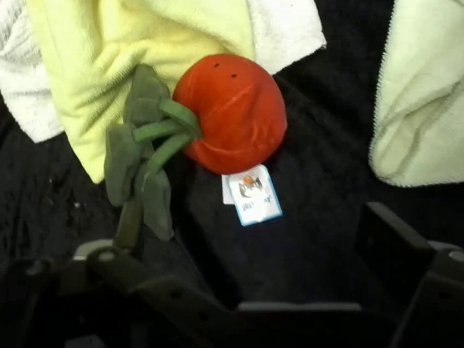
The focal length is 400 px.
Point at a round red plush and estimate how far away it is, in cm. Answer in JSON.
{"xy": [232, 115], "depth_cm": 24.7}
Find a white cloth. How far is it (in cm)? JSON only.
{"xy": [284, 10], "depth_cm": 29.3}
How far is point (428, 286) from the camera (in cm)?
9.4
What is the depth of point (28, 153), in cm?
37.5
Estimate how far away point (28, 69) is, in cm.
34.6
